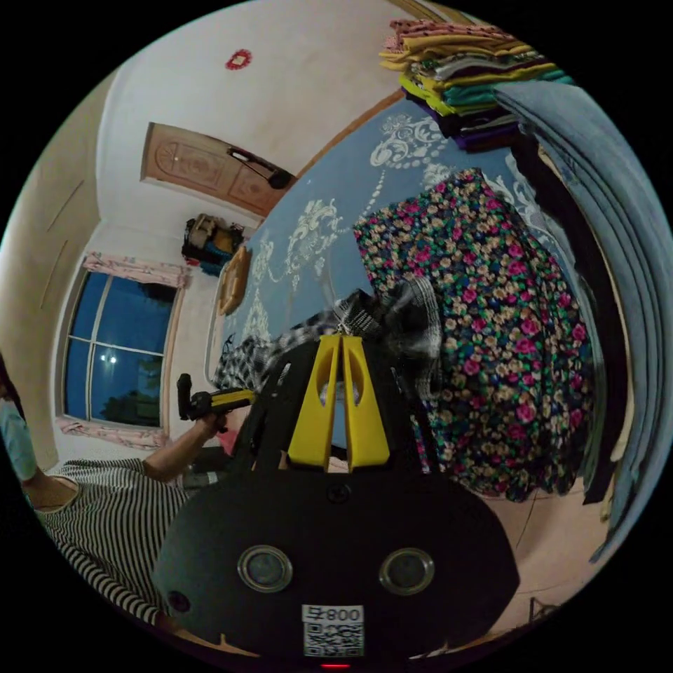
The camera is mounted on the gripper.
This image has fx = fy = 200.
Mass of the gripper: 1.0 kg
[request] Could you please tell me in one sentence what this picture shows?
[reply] A black and yellow gripper is held over black-and-white checked fabric on a blue patterned surface, beside a floral cloth and piles of folded fabric.
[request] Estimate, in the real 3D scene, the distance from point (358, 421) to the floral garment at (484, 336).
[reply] 10 inches
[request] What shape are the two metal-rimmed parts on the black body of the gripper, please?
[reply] They are round.
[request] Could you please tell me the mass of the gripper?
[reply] 1.0 kg
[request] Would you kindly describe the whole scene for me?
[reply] This is a fisheye view of a room with pale walls, a wooden door and a window with a dark blue view outside. Folded fabrics, a floral cloth and a checked cloth lie on a blue surface with white patterns. A person in a striped top is at the left, and a black and yellow gripper fills the lower centre.
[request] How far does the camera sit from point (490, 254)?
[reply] 8 inches
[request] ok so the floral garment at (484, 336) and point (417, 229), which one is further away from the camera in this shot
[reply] point (417, 229)
